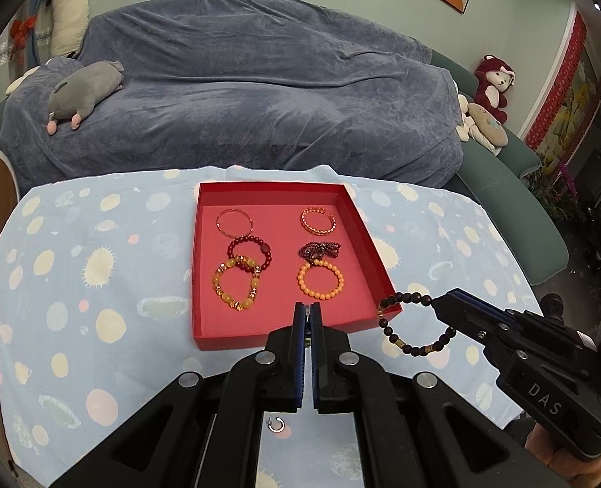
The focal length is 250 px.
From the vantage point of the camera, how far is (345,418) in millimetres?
232

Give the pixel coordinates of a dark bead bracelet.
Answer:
(414, 323)

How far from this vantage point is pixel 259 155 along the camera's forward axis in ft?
2.84

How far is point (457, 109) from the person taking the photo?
111.1cm

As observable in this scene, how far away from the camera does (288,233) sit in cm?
39.3

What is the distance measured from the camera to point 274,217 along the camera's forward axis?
0.41m

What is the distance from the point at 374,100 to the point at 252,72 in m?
0.60

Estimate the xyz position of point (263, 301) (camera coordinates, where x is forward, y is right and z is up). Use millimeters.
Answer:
(310, -48, -74)

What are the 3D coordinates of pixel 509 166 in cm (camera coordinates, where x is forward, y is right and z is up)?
(131.0, 155.6, 58.3)

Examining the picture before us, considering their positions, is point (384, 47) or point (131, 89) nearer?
point (131, 89)

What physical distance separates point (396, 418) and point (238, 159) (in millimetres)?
916

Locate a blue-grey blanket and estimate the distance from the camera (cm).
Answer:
[242,102], 80.4 cm

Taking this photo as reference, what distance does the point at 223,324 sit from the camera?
0.28 meters

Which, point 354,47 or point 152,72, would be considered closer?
point 152,72

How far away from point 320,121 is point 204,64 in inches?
25.60

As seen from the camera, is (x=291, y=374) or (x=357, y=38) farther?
(x=357, y=38)

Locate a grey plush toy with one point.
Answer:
[86, 92]

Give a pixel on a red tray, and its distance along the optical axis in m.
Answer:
[374, 251], 0.341 m

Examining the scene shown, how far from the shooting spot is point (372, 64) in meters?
1.06

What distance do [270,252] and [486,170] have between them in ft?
4.29

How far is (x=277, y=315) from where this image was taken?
0.990 feet
